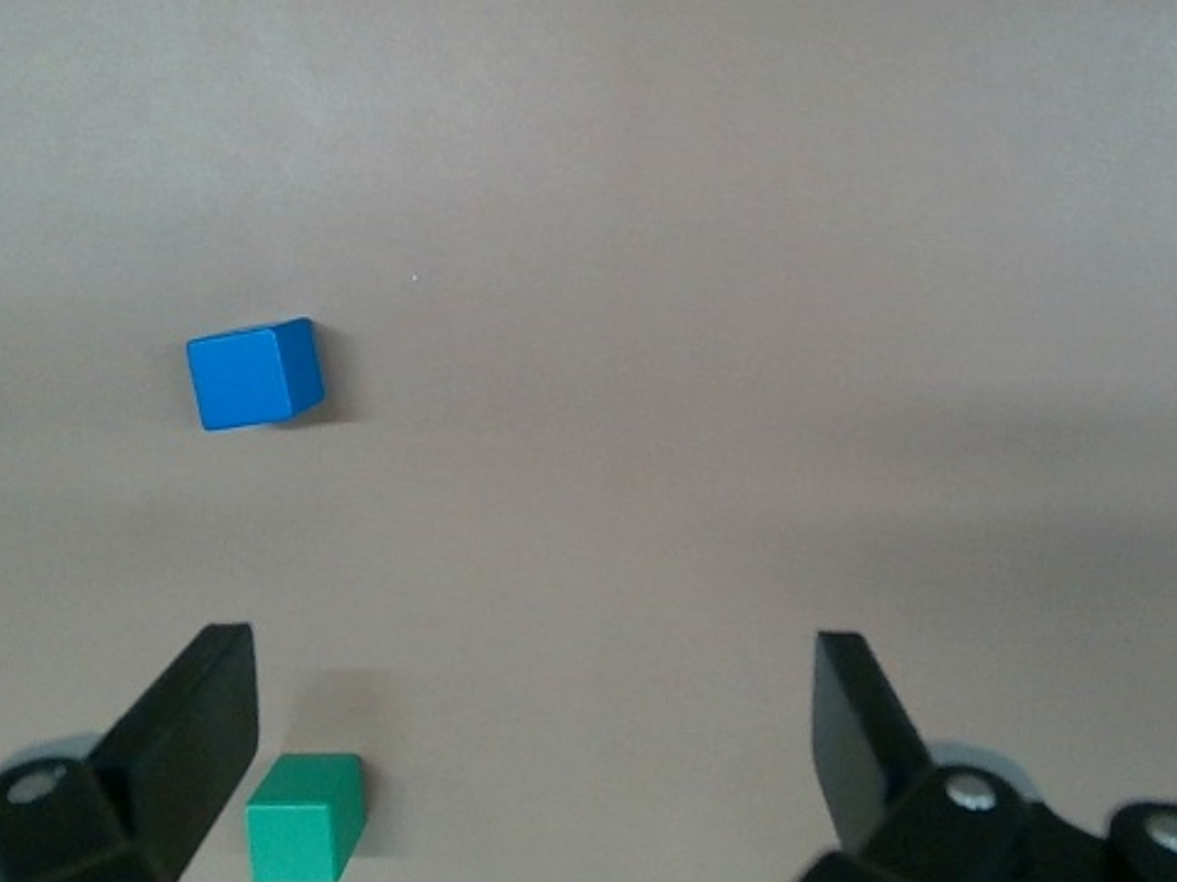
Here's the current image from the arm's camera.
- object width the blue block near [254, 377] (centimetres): 6.5
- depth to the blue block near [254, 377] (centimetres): 49.0
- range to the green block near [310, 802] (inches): 20.6
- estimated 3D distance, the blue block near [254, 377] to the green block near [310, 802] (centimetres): 24.1
